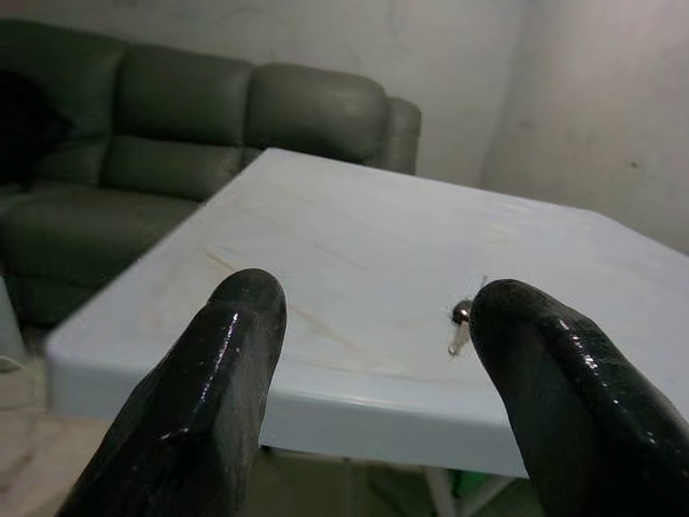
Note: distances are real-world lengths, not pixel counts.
how far point x=309, y=362 from point x=437, y=363
Approximately 9.1 centimeters.

Quick one: depth of point x=283, y=184?
Approximately 69.9 centimeters.

How far does the camera sit from point x=309, y=362?
Approximately 27.7 centimeters.

distance from camera to point x=265, y=239?
Approximately 46.2 centimeters.

